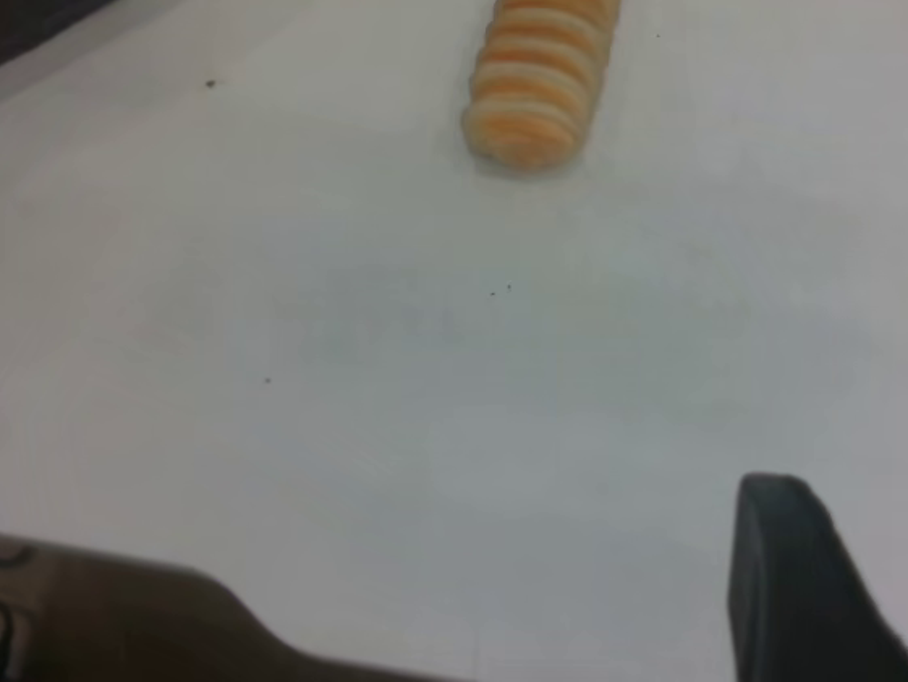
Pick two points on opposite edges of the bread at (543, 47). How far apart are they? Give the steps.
Real span ≈ 6.4 cm
Endpoints: (485, 31), (607, 66)
Span in the image = √((607 − 485)² + (66 − 31)²) = 127 px
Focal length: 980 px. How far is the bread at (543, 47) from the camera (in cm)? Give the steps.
Distance = focal length × real span ÷ span in the image = 980 × 6.4 ÷ 127 = 49.4 cm
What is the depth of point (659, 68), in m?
0.53
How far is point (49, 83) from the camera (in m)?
0.52
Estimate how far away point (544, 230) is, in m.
0.49
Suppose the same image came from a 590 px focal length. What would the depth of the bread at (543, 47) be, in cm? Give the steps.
Distance = focal length × real span ÷ span in the image = 590 × 6.4 ÷ 127 = 29.7 cm
